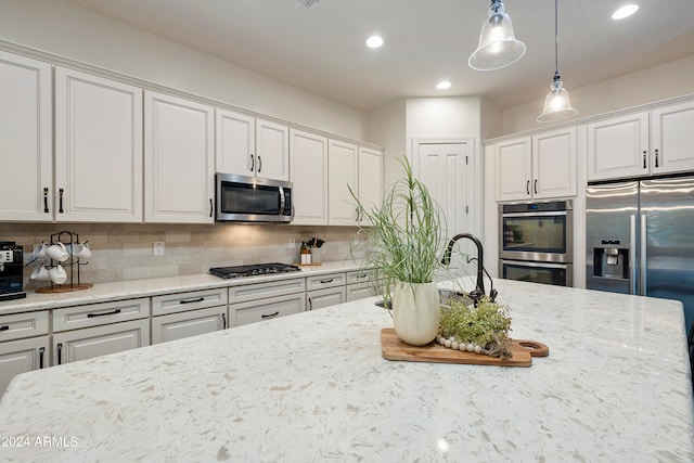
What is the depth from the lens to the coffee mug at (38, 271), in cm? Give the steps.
Edge pixels: (29, 276), (50, 276)
Real size parallel to the image plane ≈ 12.3 cm
Apparent size = 50 - 29 = 21 px
Focal length ≈ 310 px
Distance from the camera = focal length * real size / apparent size = 310 * 12.3 / 21 = 181.6 cm
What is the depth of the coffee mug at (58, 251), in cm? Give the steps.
Edge pixels: (46, 254), (69, 254)
Real size parallel to the image plane ≈ 13.9 cm
Apparent size = 69 - 46 = 23 px
Distance from the camera = focal length * real size / apparent size = 310 * 13.9 / 23 = 187.3 cm
